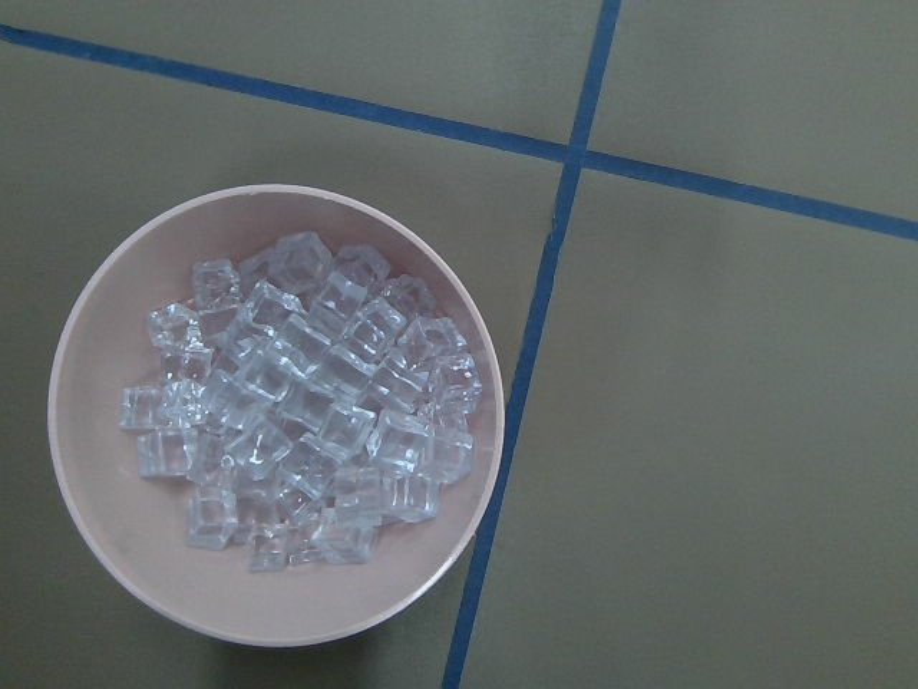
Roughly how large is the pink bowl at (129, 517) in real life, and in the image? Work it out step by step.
Actual size ~ 20.1 cm
Opposite edges: (275, 185), (275, 645)
Size in the image = 645 - 185 = 460 px
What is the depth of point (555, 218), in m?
0.378
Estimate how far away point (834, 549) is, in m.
0.375
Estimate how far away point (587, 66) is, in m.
0.375
